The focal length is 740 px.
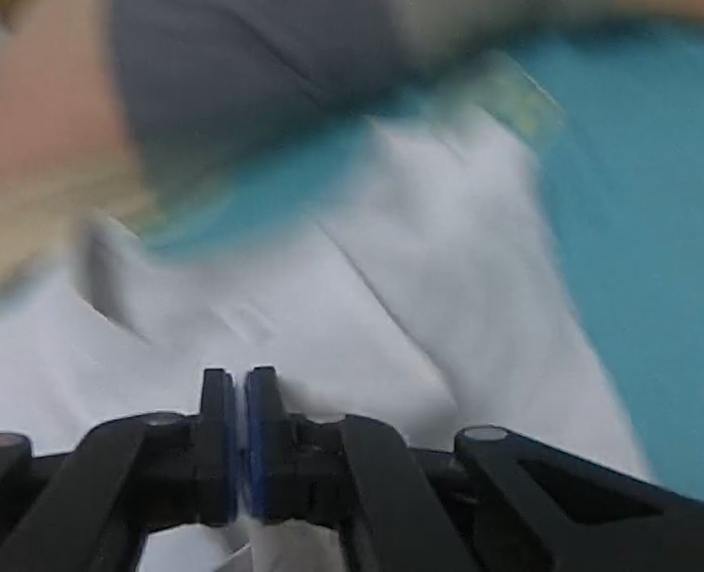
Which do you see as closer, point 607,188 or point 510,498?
point 510,498

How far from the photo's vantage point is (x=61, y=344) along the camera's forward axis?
298 mm

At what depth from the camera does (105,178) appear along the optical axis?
379 millimetres

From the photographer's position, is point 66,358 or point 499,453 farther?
point 66,358

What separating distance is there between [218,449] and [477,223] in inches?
7.62

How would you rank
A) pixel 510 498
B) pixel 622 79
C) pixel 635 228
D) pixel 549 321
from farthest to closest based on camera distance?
pixel 622 79 > pixel 635 228 > pixel 549 321 > pixel 510 498

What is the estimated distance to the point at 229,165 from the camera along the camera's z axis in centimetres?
39.4

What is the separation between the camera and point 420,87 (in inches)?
15.84

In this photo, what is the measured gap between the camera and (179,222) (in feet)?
1.272

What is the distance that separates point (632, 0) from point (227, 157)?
0.239 metres

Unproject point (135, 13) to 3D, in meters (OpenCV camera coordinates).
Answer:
(-0.119, -0.153, 0.381)

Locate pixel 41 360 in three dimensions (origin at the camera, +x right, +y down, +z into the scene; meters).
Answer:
(-0.133, 0.035, 0.299)

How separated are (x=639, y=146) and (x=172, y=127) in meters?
0.237

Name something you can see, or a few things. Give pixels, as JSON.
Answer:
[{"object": "shirt", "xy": [319, 289]}]

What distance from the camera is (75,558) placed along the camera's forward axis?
0.064 meters

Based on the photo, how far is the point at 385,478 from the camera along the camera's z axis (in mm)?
84

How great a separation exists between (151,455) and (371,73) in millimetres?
320

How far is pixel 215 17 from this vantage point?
37.2 cm
